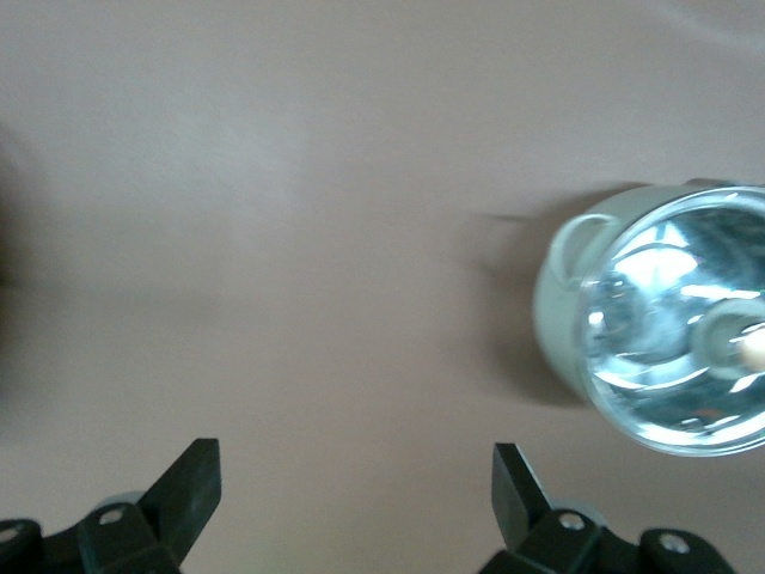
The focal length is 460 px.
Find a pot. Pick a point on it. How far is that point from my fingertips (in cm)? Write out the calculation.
Where the fingertips would meet: at (357, 467), depth ≈ 16.4 cm
Pot: at (658, 323), depth ≈ 48.7 cm
Ahead = object depth − fingertip depth = 48.7 − 16.4 = 32.3 cm
Right of the fingertips ≈ 29.8 cm
Down from the fingertips ≈ -2.9 cm
Distance = √(ahead² + right² + down²) = √(32.3² + 29.8² + (-2.9)²) = 44.0 cm
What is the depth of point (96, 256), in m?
0.54
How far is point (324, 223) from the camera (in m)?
0.53
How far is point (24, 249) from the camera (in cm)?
54.4
